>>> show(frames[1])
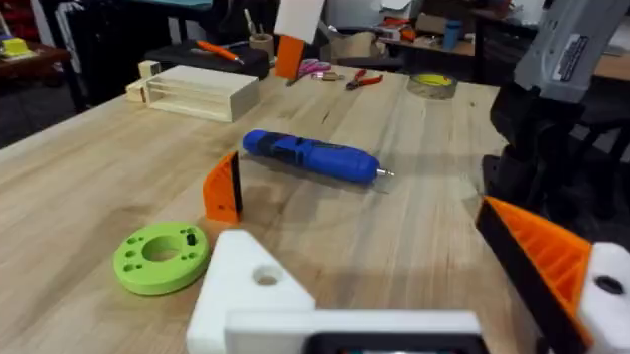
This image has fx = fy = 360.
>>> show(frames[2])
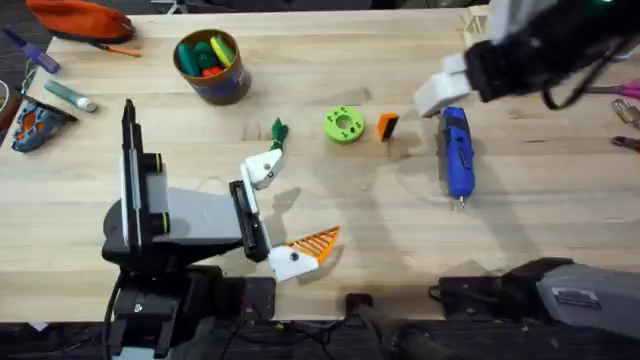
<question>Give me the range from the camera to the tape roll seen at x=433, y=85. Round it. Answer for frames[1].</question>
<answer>About 79cm</answer>
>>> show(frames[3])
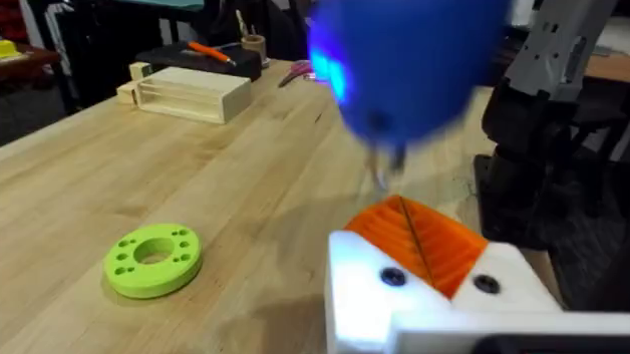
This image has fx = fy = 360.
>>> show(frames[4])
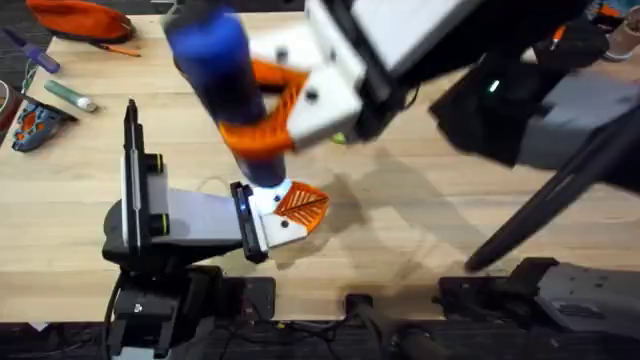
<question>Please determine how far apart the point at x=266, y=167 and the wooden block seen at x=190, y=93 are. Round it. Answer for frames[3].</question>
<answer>About 24cm</answer>
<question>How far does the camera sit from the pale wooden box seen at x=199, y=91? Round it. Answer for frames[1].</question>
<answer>About 66cm</answer>
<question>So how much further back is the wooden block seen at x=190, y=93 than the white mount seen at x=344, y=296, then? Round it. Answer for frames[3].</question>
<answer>About 55cm</answer>
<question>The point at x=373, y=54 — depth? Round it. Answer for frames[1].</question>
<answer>About 157cm</answer>
